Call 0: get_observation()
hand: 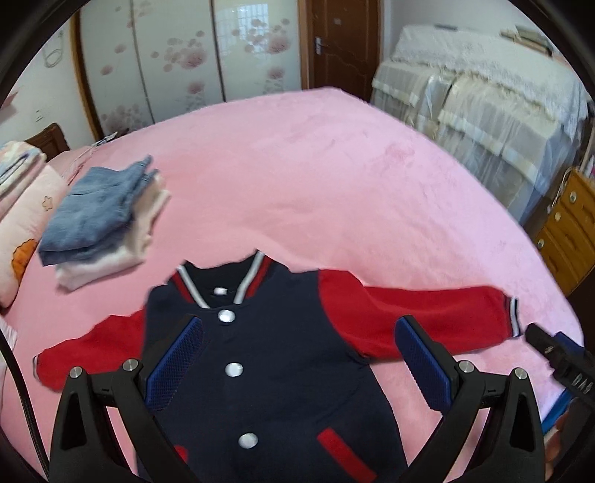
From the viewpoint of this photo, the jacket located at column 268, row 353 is 24.2 centimetres away.
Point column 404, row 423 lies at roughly 17.7 centimetres from the camera.
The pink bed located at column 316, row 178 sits 47.3 centimetres from the camera.
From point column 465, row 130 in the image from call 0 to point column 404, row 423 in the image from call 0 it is 123.4 centimetres.
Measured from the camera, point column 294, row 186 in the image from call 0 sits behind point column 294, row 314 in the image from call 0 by 18.8 centimetres.
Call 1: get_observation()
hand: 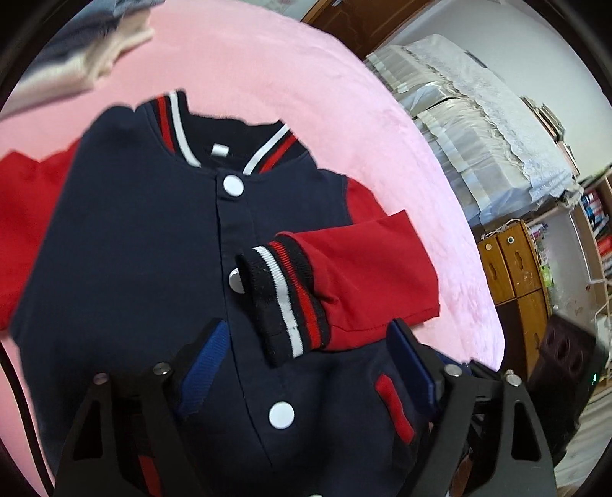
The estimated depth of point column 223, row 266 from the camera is 13.6 centimetres.
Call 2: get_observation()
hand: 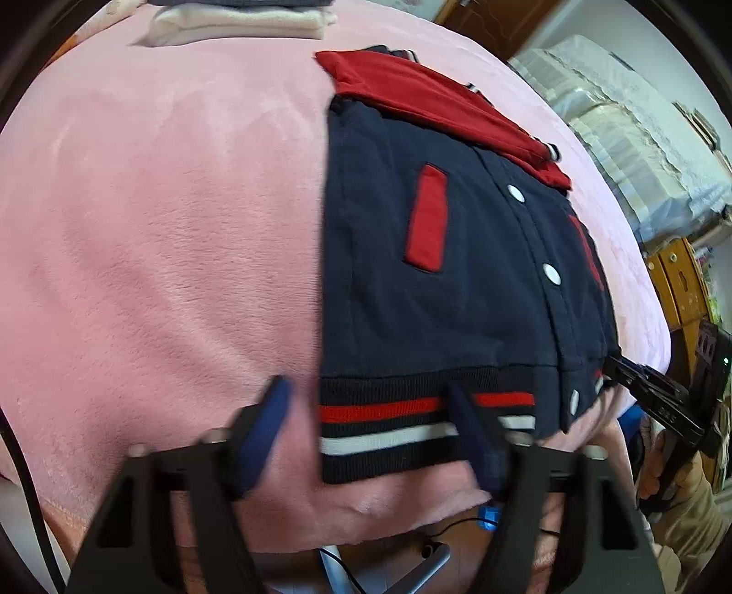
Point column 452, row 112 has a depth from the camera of 21.7 centimetres.
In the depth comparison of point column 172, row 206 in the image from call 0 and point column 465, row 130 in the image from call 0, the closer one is point column 172, row 206 in the image from call 0.
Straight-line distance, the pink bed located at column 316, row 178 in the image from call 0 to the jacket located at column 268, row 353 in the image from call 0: 36.6 centimetres.
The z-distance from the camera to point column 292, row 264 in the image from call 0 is 33.2 centimetres.
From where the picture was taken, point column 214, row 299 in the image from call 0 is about 29.3 centimetres away.
